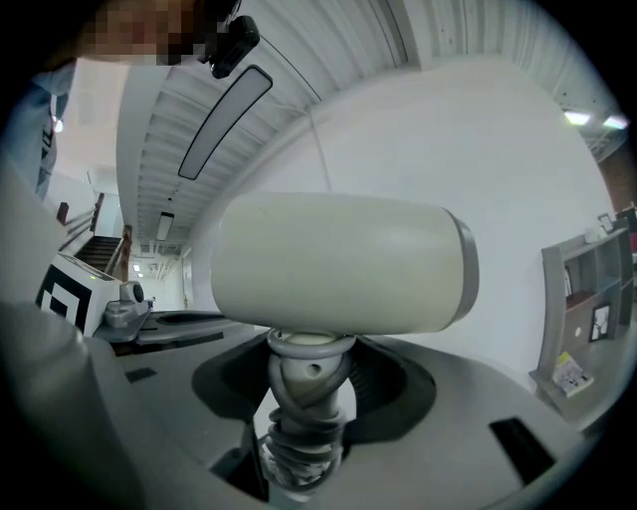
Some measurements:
Q1. what's the real distance pixel (x=402, y=147) to pixel (x=208, y=183)
Roughly is fine.
A1. Around 2142 mm.

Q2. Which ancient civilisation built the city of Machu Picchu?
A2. The Inca civilisation.

Q3. What's the depth to pixel (x=313, y=246)? Roughly is fine.
A3. Around 54 mm.

Q4. Please give distance of the barrel @ (x=337, y=263) from pixel (x=287, y=387). Roughly is fine.
A4. Around 75 mm.

Q5. Which of pixel (x=208, y=183) and the barrel @ (x=337, y=263) is at the greater distance from the camera?
A5. Pixel (x=208, y=183).

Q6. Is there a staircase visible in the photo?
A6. Yes, on the left.

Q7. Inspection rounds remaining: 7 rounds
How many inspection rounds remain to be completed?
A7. There are 7 inspection rounds remaining.

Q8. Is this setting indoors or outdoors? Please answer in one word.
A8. Indoors

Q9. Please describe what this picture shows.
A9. A fisheye view shows a large off-white cylindrical object mounted above a grey surface, with a white wall, a shelving unit on the right and part of a person at the upper left.

